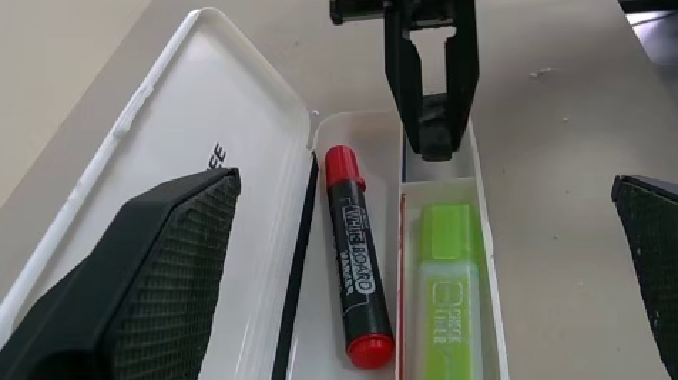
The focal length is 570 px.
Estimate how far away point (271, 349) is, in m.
0.21
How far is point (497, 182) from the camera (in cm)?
28.0
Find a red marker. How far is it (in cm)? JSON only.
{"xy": [368, 340], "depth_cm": 20.2}
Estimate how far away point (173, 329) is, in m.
0.07
